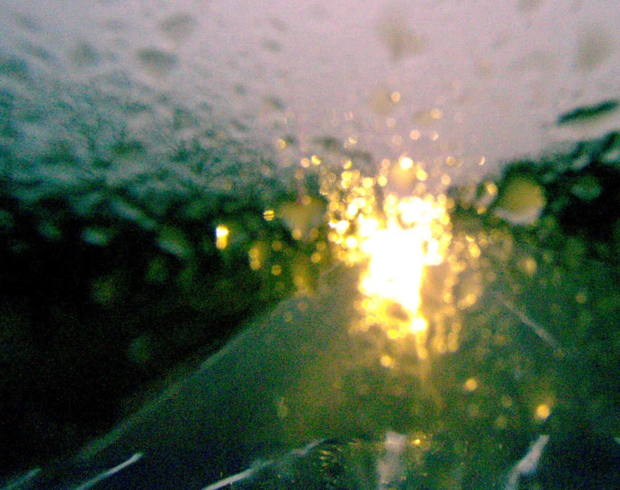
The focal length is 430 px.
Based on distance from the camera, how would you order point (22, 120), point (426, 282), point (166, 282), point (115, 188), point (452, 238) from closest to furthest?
point (426, 282) < point (166, 282) < point (115, 188) < point (452, 238) < point (22, 120)

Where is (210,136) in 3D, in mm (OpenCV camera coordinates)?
(-13725, -15771, 66710)

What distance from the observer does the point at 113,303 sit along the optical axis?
1153 cm

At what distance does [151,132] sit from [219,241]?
51619 mm

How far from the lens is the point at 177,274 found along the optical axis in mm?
14315

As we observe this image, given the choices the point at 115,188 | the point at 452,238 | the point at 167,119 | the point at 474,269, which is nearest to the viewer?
the point at 474,269

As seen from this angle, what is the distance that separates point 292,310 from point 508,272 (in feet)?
20.7

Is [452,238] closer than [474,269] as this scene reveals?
No

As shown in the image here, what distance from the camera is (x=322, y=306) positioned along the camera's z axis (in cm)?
818

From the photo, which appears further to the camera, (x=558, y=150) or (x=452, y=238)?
(x=558, y=150)

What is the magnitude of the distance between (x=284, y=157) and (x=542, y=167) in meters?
47.9

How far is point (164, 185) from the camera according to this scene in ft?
214

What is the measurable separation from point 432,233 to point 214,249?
20465 mm

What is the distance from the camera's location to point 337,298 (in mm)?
8866

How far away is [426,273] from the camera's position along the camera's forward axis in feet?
38.5

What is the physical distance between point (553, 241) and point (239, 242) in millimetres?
15094

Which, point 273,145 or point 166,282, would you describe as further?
point 273,145

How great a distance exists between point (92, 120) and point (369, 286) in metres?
49.9

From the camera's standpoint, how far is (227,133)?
6699 centimetres

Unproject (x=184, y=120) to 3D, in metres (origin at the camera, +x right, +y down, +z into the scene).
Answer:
(-17.06, -17.79, 65.85)

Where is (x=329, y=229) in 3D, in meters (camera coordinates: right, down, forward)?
(1.77, -1.26, 35.07)

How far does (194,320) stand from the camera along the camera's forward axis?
25.0ft

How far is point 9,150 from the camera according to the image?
46.5 metres
